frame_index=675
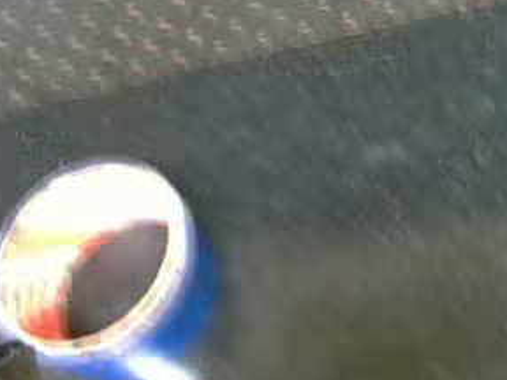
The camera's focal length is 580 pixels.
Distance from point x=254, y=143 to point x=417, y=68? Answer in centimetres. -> Somewhere around 10.3 centimetres.
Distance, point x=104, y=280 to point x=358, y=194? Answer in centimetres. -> ~13.4 centimetres
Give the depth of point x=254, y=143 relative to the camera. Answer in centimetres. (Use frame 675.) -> 32.0 centimetres from the camera.
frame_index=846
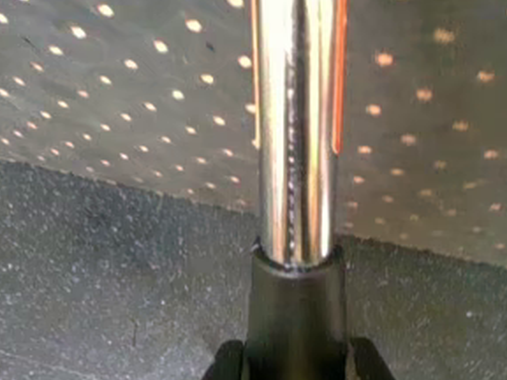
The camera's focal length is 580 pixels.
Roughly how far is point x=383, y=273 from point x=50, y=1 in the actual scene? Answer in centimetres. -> approx 18.8 centimetres
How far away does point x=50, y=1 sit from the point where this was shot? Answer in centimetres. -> Estimated at 17.7 centimetres.
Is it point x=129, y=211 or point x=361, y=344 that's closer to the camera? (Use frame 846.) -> Going with point x=361, y=344.
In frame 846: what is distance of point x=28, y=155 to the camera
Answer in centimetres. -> The camera is 30.6 centimetres from point x=28, y=155.
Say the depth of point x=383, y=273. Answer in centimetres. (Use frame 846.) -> Point x=383, y=273 sits about 27.8 centimetres away.
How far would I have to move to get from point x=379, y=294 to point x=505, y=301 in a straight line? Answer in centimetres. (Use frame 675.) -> Best guess: 5.5 centimetres.
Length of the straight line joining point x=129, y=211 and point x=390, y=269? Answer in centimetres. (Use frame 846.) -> Straight line: 13.6 centimetres.
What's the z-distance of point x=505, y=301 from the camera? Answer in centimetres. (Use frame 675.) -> About 24.5 centimetres.
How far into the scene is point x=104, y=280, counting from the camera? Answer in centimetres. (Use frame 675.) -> 29.6 centimetres or so.
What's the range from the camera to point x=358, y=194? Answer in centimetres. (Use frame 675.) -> Approximately 28.9 centimetres.
